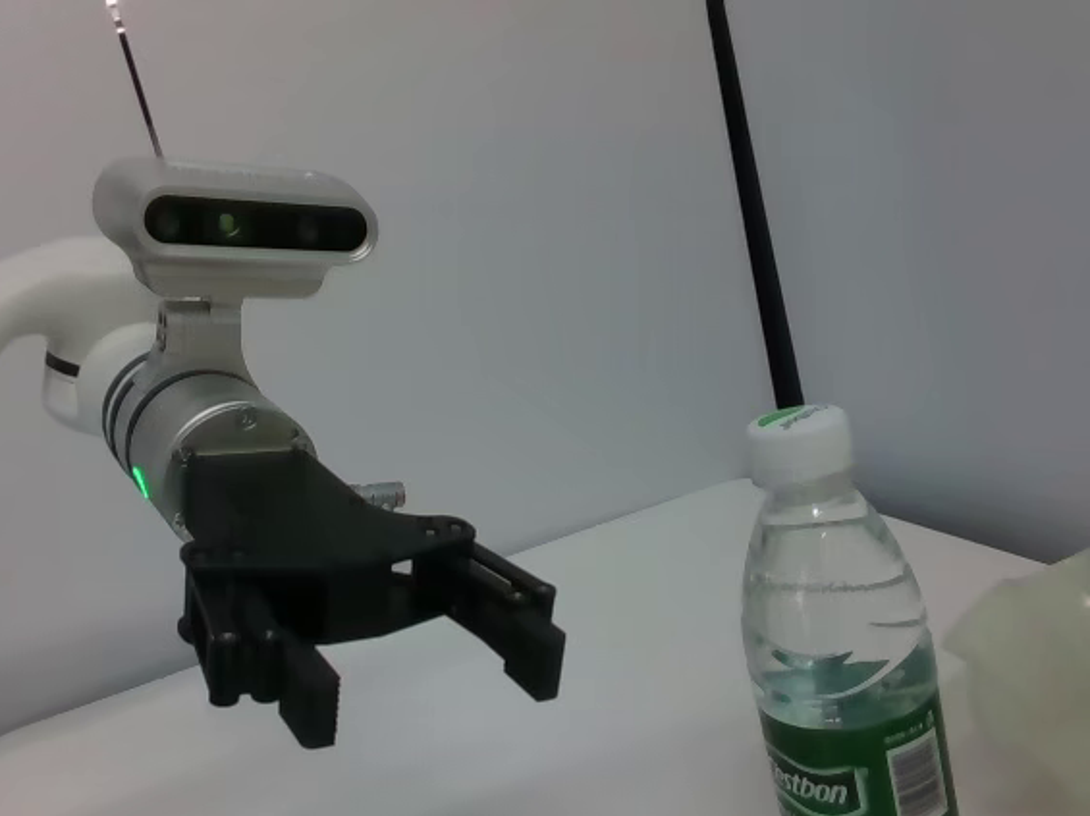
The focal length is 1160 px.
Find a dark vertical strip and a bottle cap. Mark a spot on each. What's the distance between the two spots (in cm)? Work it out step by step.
Dark vertical strip: pixel (788, 386), depth: about 91.6 cm
Bottle cap: pixel (801, 444), depth: about 36.1 cm
Offset across the image: about 14.9 cm
Depth offset = 91.6 - 36.1 = 55.5 cm
Distance = sqrt(offset across the image^2 + depth offset^2) = sqrt(14.9^2 + 55.5^2) = 57.5 cm
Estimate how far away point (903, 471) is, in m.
0.81
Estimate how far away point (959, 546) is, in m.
0.69
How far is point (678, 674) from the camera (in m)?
0.62
